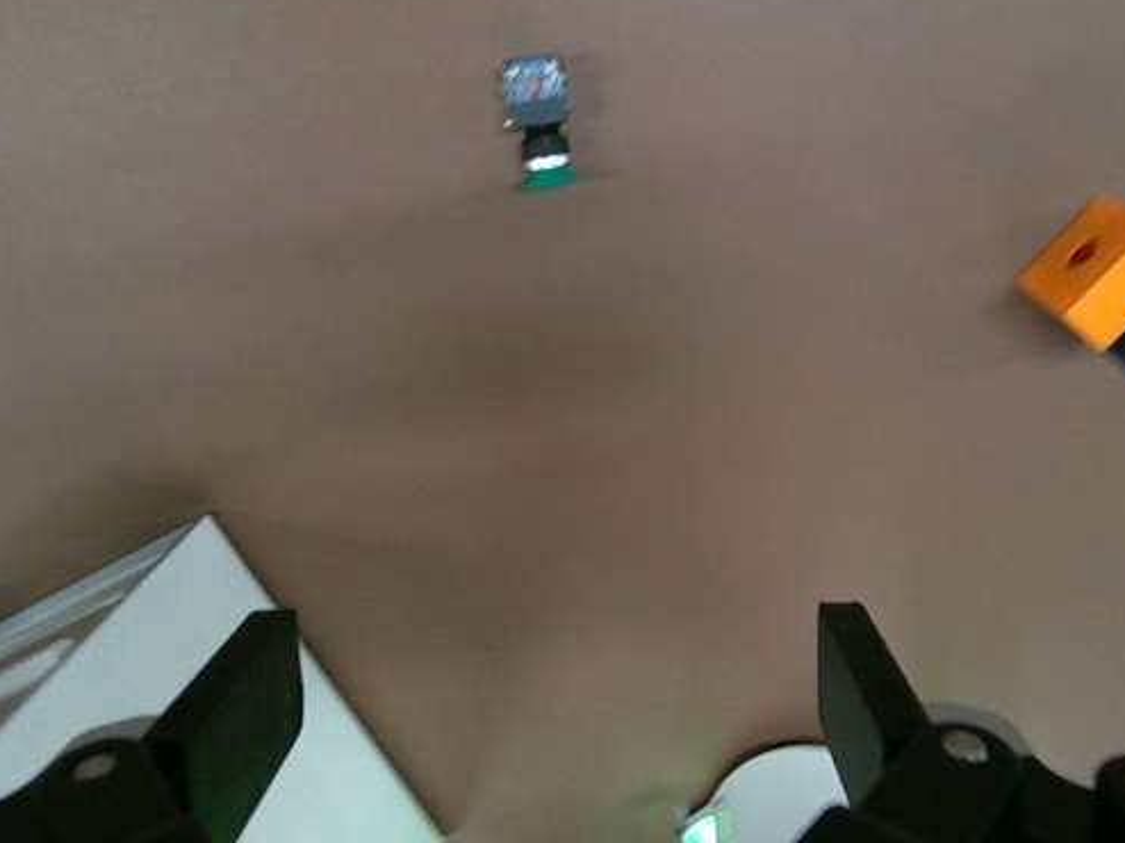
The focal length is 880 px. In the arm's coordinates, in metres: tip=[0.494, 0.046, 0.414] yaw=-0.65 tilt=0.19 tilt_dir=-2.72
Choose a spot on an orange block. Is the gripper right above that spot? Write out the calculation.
Orange block: pixel (1121, 256)
Spot straight below the gripper: (652, 213)
Gap right in the picture ≈ 0.260 m
Gap up in the picture ≈ -0.011 m
Picture right, in the arm's axes = (cos(yaw), sin(yaw)) = (cos(-0.65), sin(-0.65)) = (0.796, -0.605)
Picture up, in the arm's axes = (-sin(yaw), cos(yaw)) = (0.605, 0.796)
Move = gap right × picture right + gap up × picture up = 0.260 × (0.796, -0.605) + (-0.011) × (0.605, 0.796) = (0.200, -0.166) m
New position = tip + move = (0.494, 0.046) + (0.200, -0.166) = (0.694, -0.120) m
Distance to move = √(0.200² + (-0.166)²) = 0.260 m
Lined up (within 0.02 m)? 0.260 ≥ 0.02, so no
